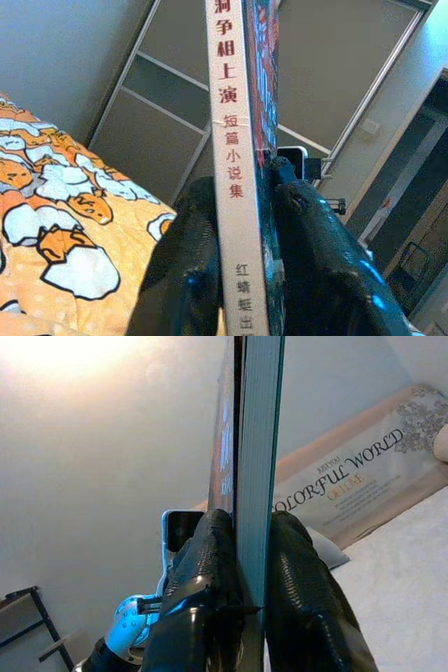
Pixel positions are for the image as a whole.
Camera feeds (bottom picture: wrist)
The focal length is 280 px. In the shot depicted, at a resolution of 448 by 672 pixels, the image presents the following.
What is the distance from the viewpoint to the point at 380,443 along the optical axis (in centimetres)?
121.1

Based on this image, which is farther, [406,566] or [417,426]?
[417,426]

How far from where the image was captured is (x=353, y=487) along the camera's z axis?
118.4 cm

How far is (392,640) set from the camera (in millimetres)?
534

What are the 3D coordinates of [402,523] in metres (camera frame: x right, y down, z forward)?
(0.666, 0.079, 1.055)

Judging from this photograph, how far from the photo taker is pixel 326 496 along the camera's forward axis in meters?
1.19

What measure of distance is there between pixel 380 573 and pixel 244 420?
35.03 inches

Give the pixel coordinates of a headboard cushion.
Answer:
[364,485]

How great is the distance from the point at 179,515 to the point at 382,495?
1.11 m

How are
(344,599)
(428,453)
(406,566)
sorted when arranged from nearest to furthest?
(344,599)
(406,566)
(428,453)

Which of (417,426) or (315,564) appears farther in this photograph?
(417,426)

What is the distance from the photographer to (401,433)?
1207 mm

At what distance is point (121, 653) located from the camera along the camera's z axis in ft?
1.05

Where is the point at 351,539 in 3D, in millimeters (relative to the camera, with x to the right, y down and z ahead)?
(514, 153, 1137)

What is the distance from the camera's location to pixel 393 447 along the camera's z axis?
1198 millimetres

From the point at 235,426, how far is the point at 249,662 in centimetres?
6.1

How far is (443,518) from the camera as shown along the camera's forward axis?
90.8cm

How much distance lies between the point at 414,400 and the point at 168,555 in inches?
54.30
